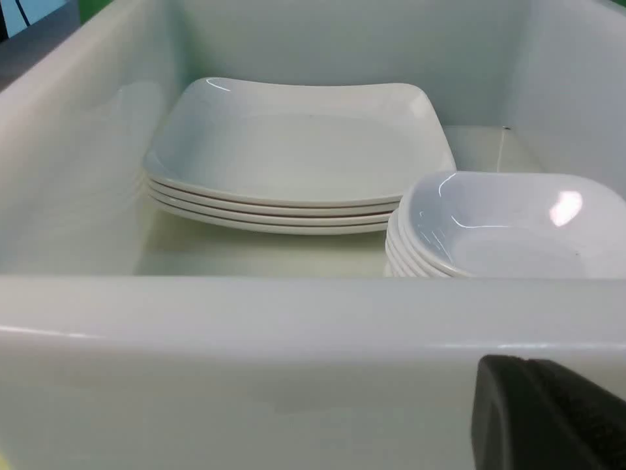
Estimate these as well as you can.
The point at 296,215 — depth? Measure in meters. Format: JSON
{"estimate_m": 0.392}
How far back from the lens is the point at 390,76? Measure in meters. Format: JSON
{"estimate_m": 0.594}
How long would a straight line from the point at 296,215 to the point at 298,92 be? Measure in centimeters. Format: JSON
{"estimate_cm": 22.1}
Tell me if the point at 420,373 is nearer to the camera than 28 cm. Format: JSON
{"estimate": true}
